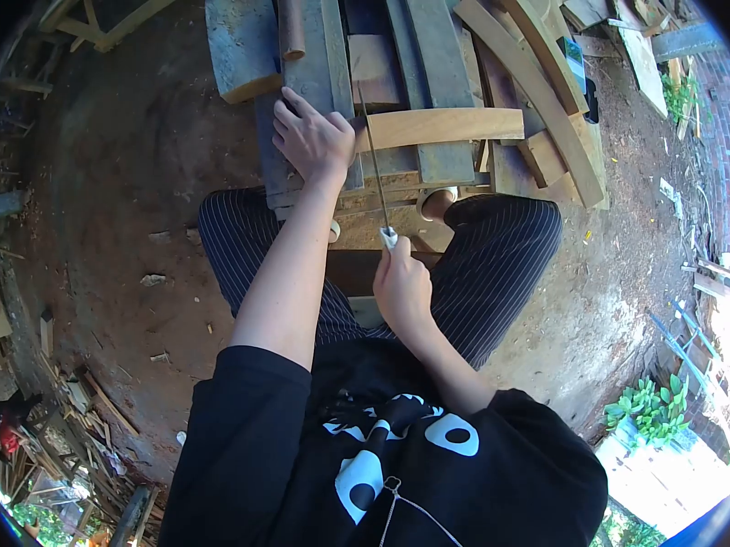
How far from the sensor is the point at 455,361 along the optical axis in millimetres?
337

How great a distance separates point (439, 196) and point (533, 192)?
37.3cm

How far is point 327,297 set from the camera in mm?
495

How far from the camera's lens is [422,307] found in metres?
0.330

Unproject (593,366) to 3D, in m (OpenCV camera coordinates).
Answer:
(1.549, 0.617, 1.340)

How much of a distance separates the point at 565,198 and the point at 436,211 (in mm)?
376

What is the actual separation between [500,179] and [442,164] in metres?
0.124

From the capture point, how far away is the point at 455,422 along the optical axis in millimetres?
213

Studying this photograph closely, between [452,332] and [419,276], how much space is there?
174 millimetres

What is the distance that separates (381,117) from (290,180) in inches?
6.82

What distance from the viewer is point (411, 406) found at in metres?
0.276

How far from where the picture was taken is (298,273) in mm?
211

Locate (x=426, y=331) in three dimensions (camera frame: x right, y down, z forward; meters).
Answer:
(0.075, 0.069, 0.328)

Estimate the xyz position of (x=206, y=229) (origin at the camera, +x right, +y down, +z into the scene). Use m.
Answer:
(-0.269, -0.077, 0.418)

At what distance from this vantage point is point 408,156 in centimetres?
36.6

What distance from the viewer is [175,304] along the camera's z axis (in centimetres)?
109.0

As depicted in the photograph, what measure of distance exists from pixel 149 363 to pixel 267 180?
1.439m

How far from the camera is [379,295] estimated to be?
1.114ft
